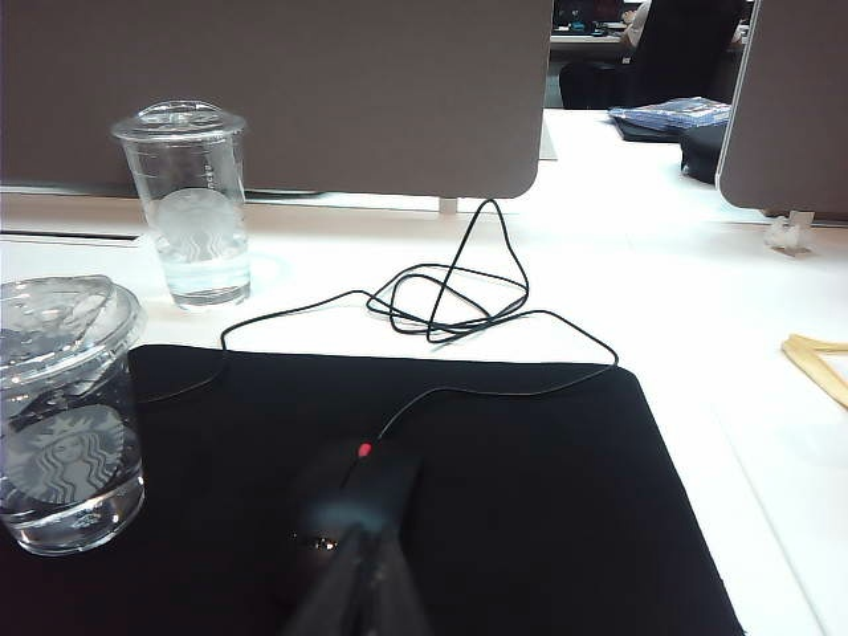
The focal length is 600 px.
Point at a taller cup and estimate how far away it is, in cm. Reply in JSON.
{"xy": [180, 145], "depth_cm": 42.6}
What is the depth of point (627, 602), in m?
0.263
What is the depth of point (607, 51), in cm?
319.1
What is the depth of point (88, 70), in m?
0.684
